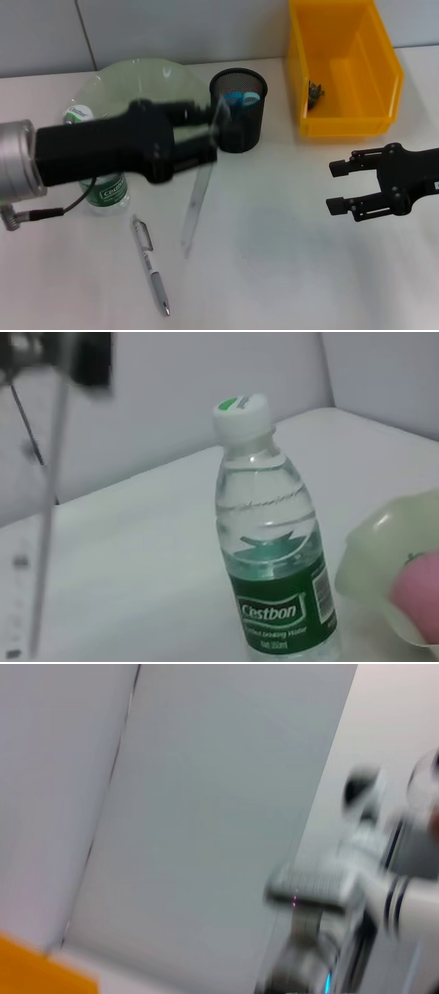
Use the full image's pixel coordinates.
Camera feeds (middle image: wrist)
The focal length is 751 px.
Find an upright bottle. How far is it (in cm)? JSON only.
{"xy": [276, 546], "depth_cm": 42.4}
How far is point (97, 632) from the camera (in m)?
0.591
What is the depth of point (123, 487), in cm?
87.1
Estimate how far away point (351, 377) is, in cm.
87.9
